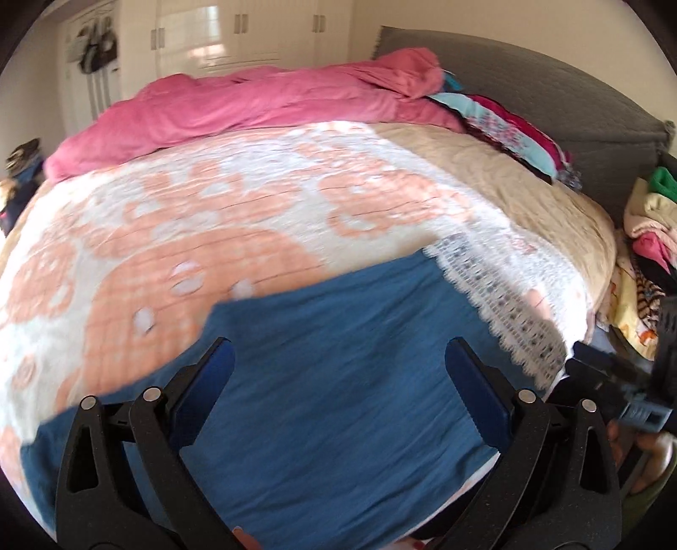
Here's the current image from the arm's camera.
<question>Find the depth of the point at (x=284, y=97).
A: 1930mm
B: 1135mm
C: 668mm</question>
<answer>C</answer>
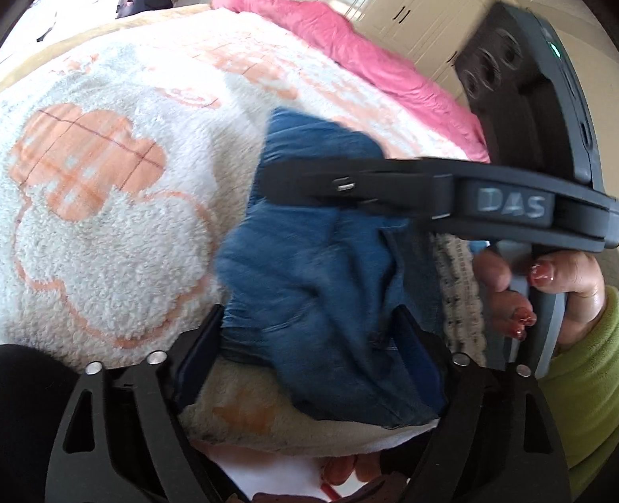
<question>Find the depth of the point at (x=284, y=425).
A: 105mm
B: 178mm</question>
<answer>A</answer>
